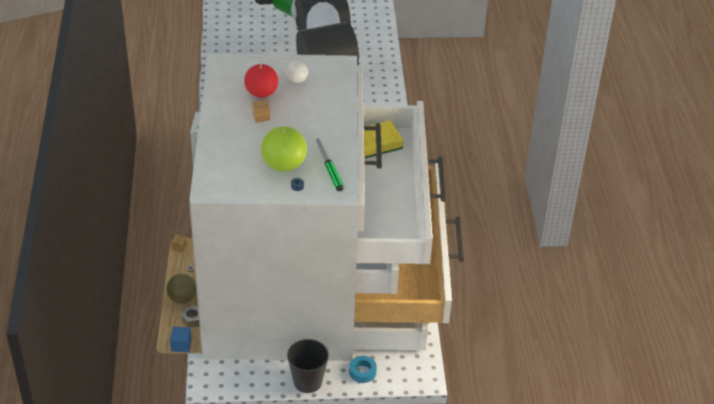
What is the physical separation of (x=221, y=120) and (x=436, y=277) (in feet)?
1.78

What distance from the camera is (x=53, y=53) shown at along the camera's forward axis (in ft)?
15.73

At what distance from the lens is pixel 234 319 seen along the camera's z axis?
8.324 ft

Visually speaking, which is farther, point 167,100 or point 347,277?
point 167,100

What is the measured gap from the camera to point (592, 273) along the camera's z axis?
159.95 inches

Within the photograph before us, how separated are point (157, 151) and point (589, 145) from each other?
4.845 feet

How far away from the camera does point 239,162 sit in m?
2.40

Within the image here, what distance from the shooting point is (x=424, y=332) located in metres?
2.60

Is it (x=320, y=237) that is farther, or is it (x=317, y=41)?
(x=317, y=41)

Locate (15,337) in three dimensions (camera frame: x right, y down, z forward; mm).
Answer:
(-616, 244, 2365)

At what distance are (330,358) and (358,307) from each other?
14.1 cm

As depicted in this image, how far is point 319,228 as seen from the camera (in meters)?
2.37

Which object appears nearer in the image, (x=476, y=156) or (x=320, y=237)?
(x=320, y=237)

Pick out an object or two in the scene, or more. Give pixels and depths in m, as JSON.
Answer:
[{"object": "block", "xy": [180, 339], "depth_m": 2.605}]

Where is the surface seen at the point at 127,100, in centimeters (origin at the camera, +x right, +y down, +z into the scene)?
(-73.7, -32.6, 421.2)

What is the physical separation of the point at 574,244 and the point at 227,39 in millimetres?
1392

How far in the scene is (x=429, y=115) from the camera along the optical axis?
4.60 m

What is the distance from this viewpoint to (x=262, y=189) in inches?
92.63
